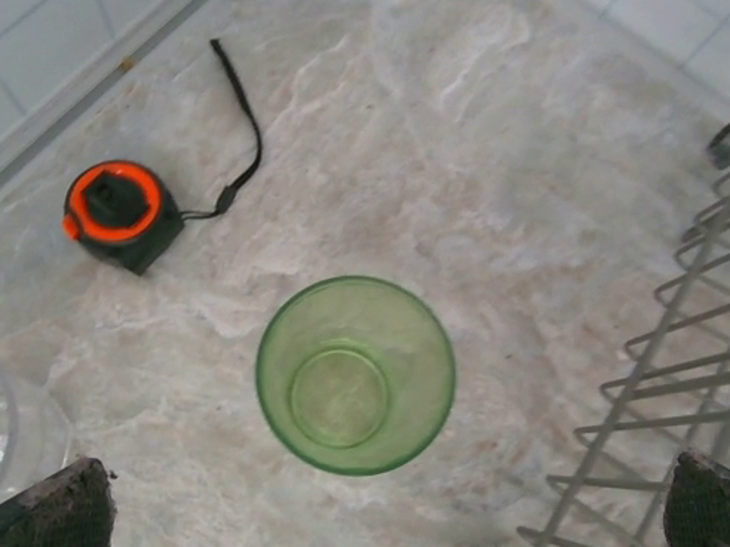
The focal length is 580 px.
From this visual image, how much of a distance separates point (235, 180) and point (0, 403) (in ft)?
0.574

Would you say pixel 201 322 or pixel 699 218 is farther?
pixel 699 218

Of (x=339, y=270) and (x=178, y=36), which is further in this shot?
(x=178, y=36)

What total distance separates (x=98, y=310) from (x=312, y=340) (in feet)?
0.390

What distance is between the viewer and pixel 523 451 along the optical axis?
328 mm

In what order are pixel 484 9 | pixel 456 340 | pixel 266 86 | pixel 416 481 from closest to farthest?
pixel 416 481 → pixel 456 340 → pixel 266 86 → pixel 484 9

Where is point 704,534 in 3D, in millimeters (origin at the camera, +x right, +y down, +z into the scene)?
(50, 39, 83)

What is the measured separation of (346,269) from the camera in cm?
35.1

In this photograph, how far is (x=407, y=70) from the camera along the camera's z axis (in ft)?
1.323

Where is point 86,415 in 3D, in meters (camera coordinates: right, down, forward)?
(-0.146, 0.075, 0.306)

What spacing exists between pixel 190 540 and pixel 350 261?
17.4 cm

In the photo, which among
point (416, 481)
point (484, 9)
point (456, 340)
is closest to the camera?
point (416, 481)

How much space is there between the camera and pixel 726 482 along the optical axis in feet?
0.258

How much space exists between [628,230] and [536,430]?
0.499ft

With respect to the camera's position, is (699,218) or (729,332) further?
(699,218)

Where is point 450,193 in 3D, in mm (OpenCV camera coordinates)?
(55, -51, 377)

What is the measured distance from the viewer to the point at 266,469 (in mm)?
308

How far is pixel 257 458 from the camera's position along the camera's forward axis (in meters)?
0.310

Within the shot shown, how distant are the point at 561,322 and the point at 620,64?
0.212 m

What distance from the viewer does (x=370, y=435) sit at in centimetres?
31.8

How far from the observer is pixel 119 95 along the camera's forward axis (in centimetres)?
36.8

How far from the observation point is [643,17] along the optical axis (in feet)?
1.467

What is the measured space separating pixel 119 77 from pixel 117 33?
0.162 ft
